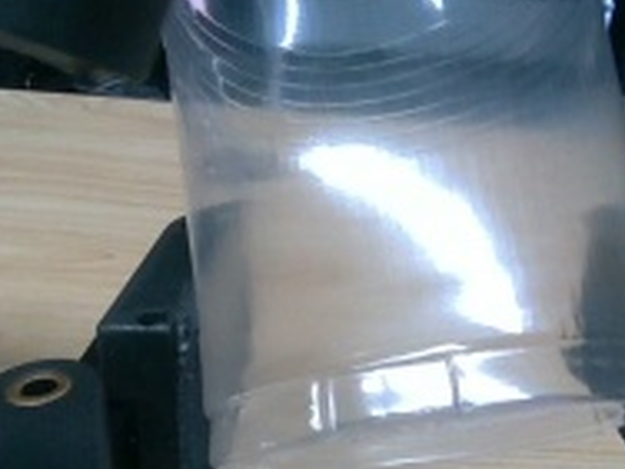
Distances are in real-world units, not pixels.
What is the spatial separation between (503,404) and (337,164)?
0.03 meters

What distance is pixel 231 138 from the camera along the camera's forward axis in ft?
0.25

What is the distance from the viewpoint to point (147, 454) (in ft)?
0.25

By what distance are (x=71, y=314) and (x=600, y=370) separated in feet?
0.90

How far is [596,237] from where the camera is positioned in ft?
0.23

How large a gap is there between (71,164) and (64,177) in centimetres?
1.8

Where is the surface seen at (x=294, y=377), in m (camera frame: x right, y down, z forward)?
(-0.002, 0.013, 0.068)

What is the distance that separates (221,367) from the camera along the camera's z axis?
0.07 m

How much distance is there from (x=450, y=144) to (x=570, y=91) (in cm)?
1.4

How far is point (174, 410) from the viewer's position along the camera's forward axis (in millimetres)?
73

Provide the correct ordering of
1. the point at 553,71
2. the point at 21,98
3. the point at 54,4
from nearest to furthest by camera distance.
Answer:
the point at 54,4 < the point at 553,71 < the point at 21,98

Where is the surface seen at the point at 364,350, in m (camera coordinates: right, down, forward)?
(0.005, 0.011, 0.067)

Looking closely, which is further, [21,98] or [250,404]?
[21,98]

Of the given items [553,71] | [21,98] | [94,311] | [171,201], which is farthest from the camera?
[21,98]

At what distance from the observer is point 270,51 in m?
0.08

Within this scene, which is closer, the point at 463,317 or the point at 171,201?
the point at 463,317

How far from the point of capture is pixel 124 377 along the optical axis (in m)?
0.07

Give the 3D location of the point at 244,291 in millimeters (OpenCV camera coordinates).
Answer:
(-7, 6, 73)

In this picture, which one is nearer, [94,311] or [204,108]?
[204,108]

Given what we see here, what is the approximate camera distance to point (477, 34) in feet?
0.23

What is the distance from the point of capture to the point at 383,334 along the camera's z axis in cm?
6.8

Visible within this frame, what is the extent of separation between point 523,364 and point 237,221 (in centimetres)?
3.2

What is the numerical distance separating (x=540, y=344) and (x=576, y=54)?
1.21 inches
